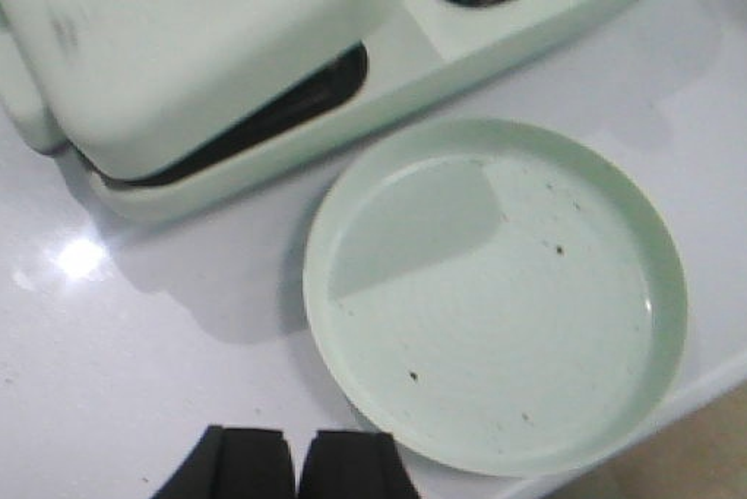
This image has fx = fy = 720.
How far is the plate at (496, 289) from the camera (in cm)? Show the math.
Real span ≈ 18.5 cm
Edges: (304, 297), (686, 297)
Apparent span = 686 - 304 = 382 px
Distance from the camera = focal length × real span / apparent span = 720 × 18.5 / 382 = 34.9 cm
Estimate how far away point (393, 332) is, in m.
0.360
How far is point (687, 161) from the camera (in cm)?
39.4
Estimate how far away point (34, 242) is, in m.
0.389
